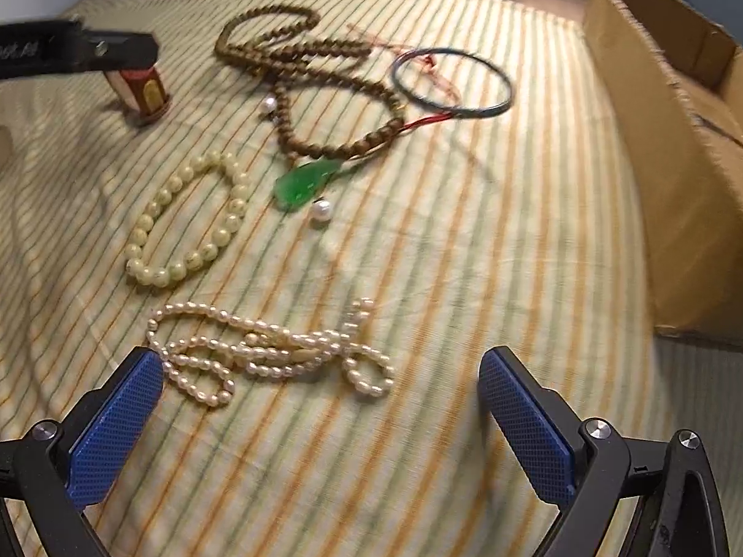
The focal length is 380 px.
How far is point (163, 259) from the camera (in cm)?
14.7
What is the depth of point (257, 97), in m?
0.192
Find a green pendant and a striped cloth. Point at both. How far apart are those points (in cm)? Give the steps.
Green pendant: pixel (299, 184), depth ≈ 15.5 cm
Striped cloth: pixel (296, 506), depth ≈ 9.6 cm
Offset in the image plane ≈ 10.6 cm
Depth offset = 15.5 − 9.6 = 5.9 cm
Straight-line distance = √(offset in the image plane² + depth offset²) = √(10.6² + 5.9²) = 12.1 cm
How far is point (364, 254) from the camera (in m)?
0.138
